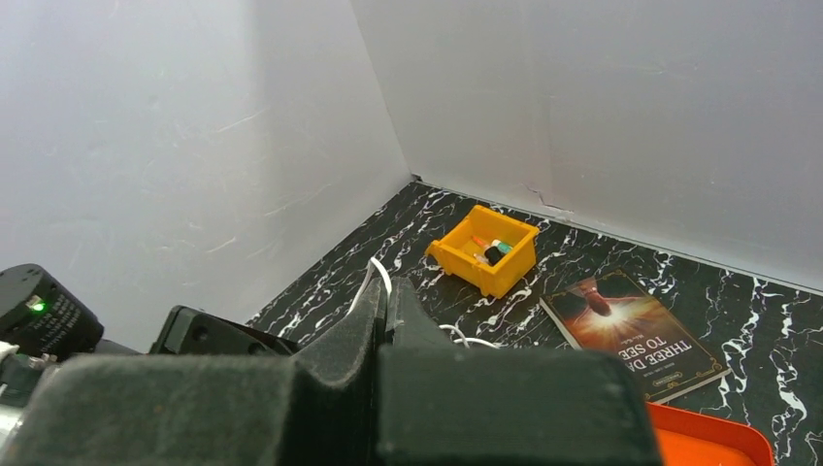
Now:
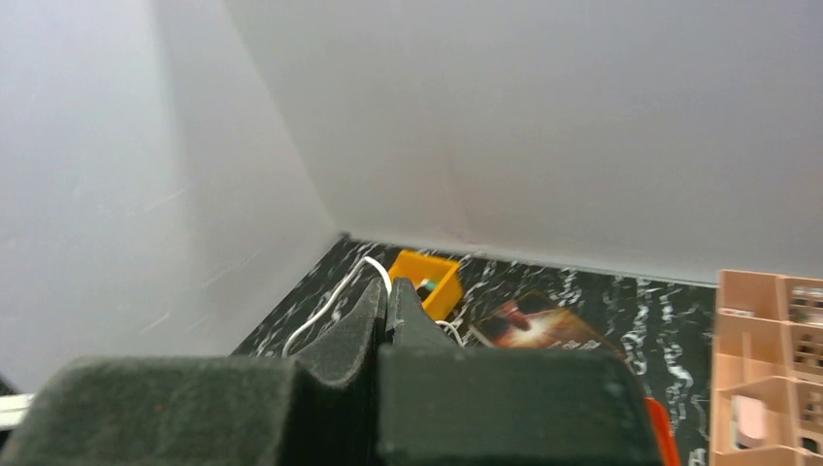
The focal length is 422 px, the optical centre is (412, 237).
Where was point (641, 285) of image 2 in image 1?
[756, 287]
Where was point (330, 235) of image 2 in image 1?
[401, 176]
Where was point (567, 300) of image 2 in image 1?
[658, 289]
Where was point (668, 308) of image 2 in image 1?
[788, 320]
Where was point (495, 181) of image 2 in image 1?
[596, 140]
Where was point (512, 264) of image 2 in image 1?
[598, 237]
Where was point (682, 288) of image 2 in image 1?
[810, 299]
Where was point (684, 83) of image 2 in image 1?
out of view
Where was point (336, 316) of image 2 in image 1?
[397, 264]
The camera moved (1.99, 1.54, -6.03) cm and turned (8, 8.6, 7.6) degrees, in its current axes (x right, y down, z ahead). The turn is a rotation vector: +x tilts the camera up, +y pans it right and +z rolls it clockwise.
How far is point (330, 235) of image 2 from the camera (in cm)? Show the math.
Same point in image 1: (401, 176)
Lens distortion: small
With the camera's turn undone = (401, 176) rotated by (-8, -8.6, -7.6) degrees = (333, 241)
Parallax in y = 241 - 235 = 6 px, too small to triangulate
Depth by eye ≈ 113.1 cm
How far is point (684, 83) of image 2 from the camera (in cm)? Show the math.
Same point in image 1: out of view, so can't triangulate
Depth by eye ≈ 54.2 cm
